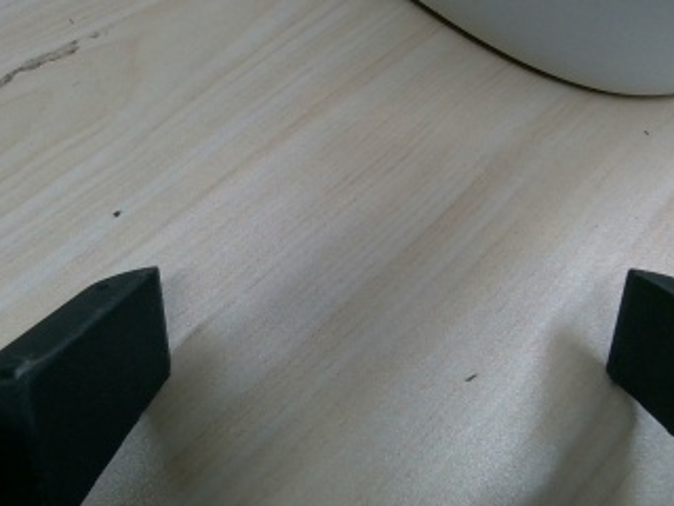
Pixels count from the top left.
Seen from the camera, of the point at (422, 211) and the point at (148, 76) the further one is the point at (148, 76).
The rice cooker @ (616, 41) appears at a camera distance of 4 inches.
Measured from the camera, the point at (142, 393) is 3 inches away.
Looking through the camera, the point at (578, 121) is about 5 inches away.
